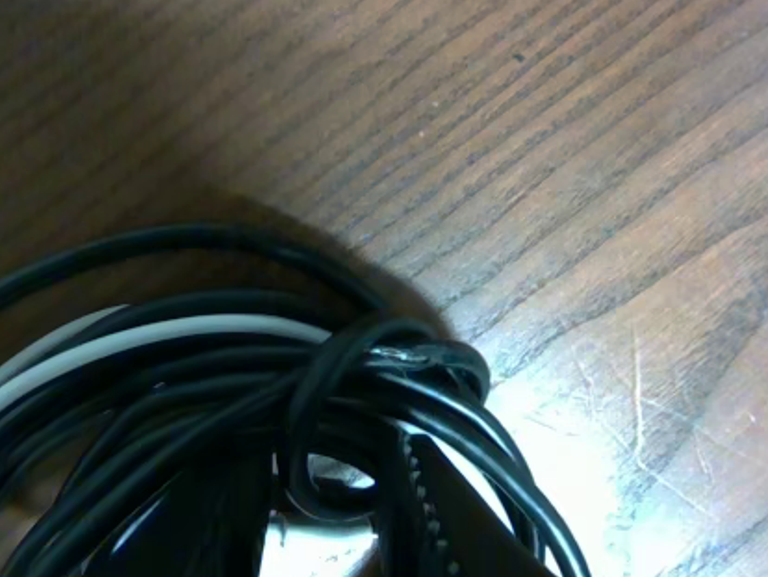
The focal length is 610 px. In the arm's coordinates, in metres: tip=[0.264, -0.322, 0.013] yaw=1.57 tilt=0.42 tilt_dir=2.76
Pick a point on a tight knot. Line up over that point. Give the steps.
Tight knot: at (373, 359)
Going straight down, the gripper lands at: (310, 451)
Gap right in the picture ≈ 0.012 m
Gap up in the picture ≈ 0.014 m
Picture right, in the arm's axes = (cos(yaw), sin(yaw)) = (cos(1.57), sin(1.57)) = (0.001, 1.000)
Picture up, in the arm's axes = (-sin(yaw), cos(yaw)) = (-1.000, 0.001)
Move = gap right × picture right + gap up × picture up = 0.012 × (0.001, 1.000) + 0.014 × (-1.000, 0.001) = (-0.014, 0.012) m
New position = tip + move = (0.264, -0.322) + (-0.014, 0.012) = (0.250, -0.310) m
Distance to move = √((-0.014)² + 0.012²) = 0.018 m
Lined up to begin with (within 0.02 m)? 0.018 < 0.02, so yes
